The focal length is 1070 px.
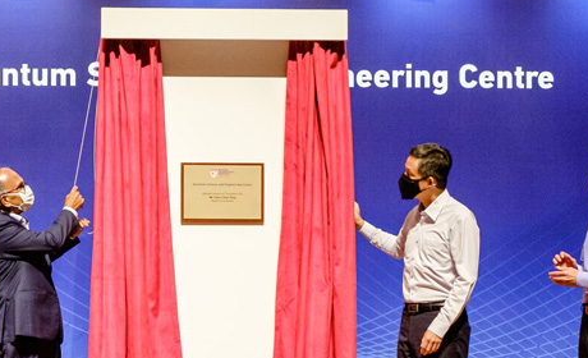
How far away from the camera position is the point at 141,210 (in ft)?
17.0

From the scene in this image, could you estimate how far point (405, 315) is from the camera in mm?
5455

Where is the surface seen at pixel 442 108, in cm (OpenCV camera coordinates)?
(92, -44, 677)

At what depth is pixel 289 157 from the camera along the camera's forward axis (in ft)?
17.3

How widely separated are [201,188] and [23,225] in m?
0.97

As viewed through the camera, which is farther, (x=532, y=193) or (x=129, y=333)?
(x=532, y=193)

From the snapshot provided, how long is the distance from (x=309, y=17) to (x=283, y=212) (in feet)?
3.16

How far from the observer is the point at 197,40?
522 cm

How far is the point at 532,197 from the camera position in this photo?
676cm

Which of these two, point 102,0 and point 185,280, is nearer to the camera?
point 185,280

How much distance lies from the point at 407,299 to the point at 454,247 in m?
0.36

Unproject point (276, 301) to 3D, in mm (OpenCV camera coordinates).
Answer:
(-85, 597, 5218)

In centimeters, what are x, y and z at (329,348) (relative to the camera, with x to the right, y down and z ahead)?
(17, 82, 515)

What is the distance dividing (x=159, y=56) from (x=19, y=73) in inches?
61.4

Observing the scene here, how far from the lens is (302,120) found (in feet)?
17.4

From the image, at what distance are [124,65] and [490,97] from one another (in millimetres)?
2565

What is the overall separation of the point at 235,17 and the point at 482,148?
223 centimetres

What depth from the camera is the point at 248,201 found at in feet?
17.5

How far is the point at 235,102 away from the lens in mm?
5387

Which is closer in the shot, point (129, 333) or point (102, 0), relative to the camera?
point (129, 333)

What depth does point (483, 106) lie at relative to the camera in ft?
22.3
